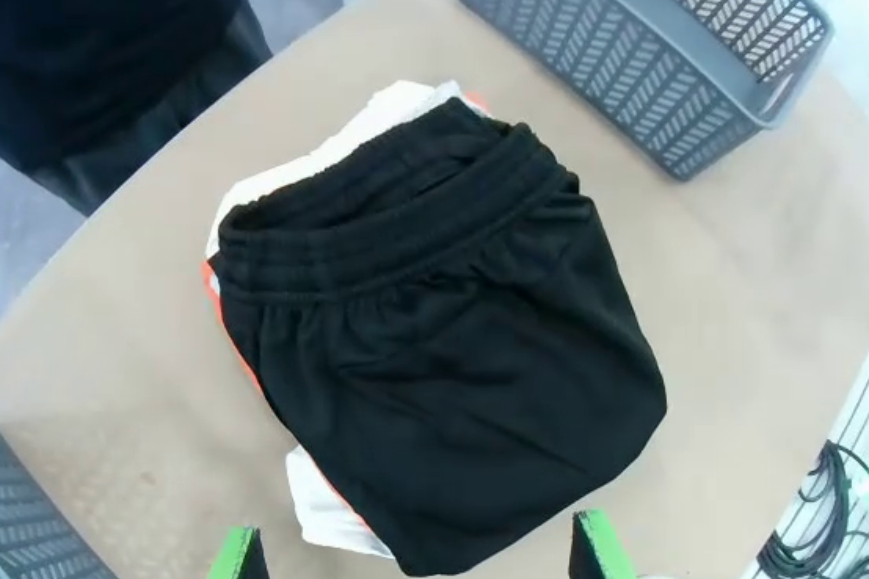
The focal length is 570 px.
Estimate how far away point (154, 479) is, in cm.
37.4
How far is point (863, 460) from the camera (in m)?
0.578
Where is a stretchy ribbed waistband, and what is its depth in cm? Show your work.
Pixel: (427, 189)
Opposite edges: (354, 153), (414, 274)
Span in the image = √((414 − 354)² + (274 − 153)²) = 135 px
Actual span ≈ 6.1 cm
Distance = focal length × actual span / span in the image = 570 × 6.1 / 135 = 25.8 cm
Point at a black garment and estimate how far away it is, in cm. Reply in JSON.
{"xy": [427, 309], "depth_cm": 24.9}
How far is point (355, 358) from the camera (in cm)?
25.4
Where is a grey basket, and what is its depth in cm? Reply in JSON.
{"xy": [675, 94], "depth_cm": 36.4}
